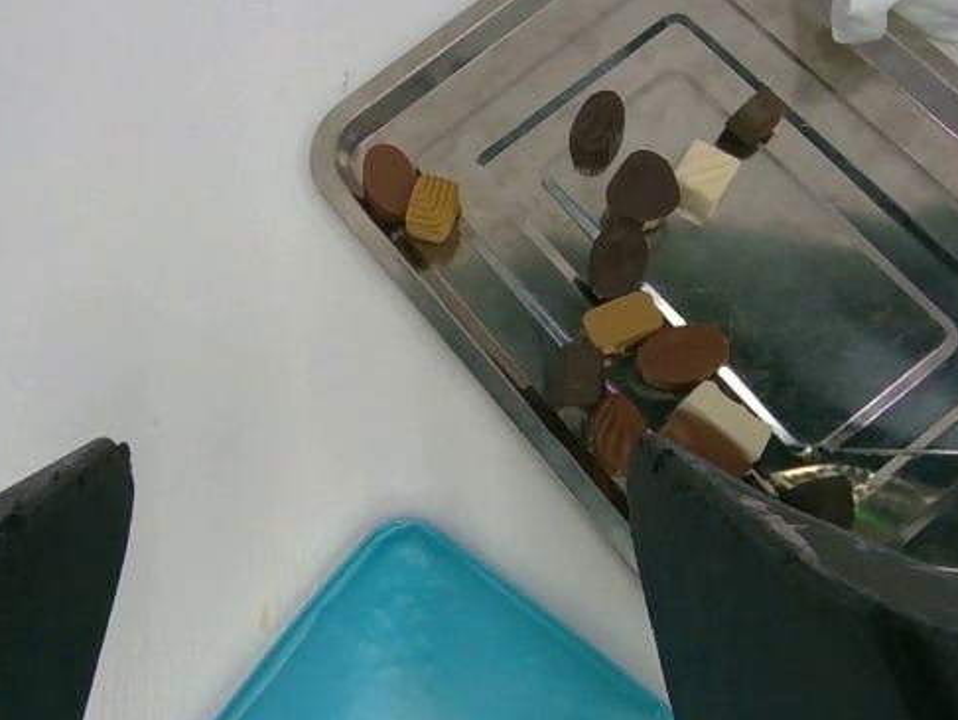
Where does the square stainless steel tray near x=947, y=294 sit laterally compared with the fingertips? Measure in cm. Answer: right by 24.2
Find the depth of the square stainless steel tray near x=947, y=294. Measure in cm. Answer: 36.1
